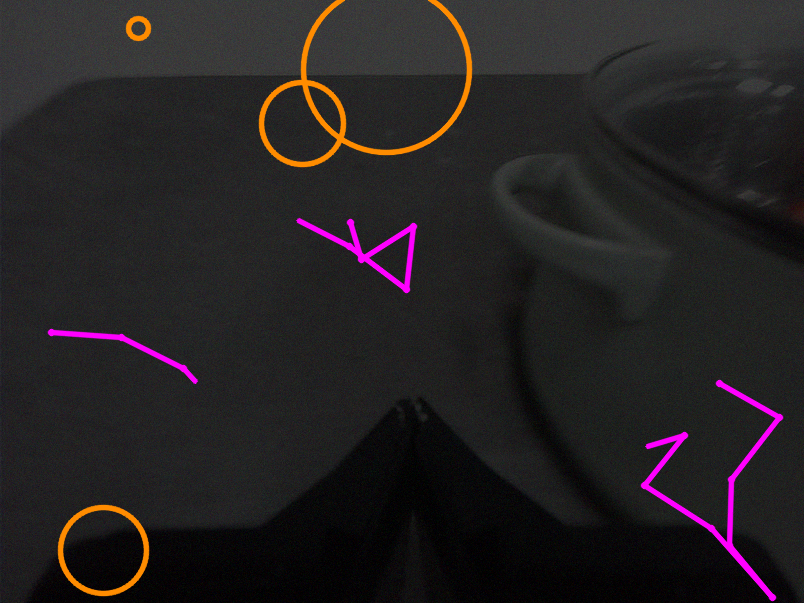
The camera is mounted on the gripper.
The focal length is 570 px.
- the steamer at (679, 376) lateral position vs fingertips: Right 8.1 centimeters
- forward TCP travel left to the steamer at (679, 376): 4.0 centimeters
